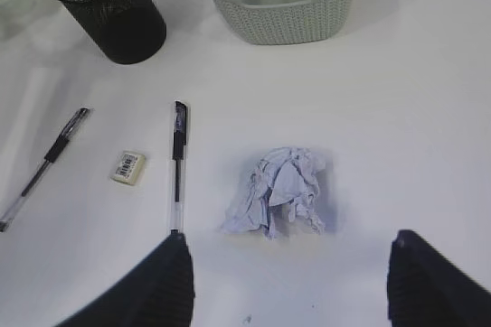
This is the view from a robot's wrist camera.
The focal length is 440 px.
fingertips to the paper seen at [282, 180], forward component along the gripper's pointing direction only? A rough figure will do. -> about 24 centimetres
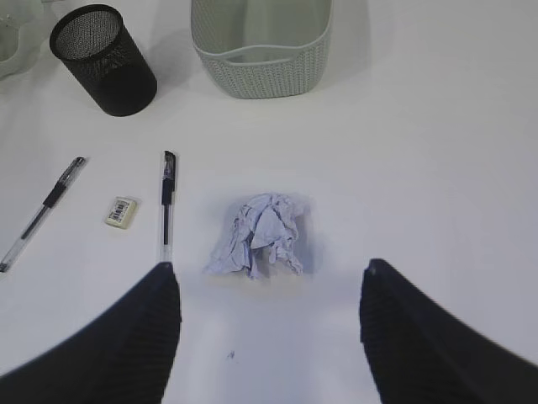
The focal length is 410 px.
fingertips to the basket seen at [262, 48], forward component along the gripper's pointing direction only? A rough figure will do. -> about 32 centimetres
